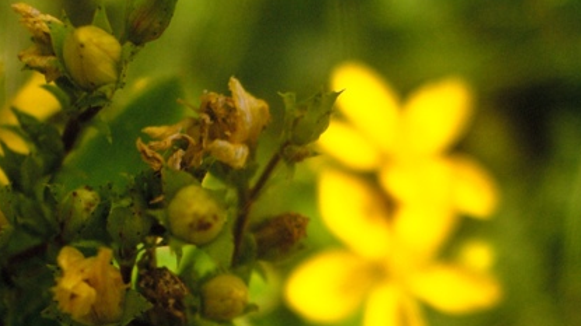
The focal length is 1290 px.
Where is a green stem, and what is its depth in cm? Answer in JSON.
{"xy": [252, 199], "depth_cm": 10.4}
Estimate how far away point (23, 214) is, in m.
0.10
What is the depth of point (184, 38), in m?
0.17
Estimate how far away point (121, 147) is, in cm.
11.4
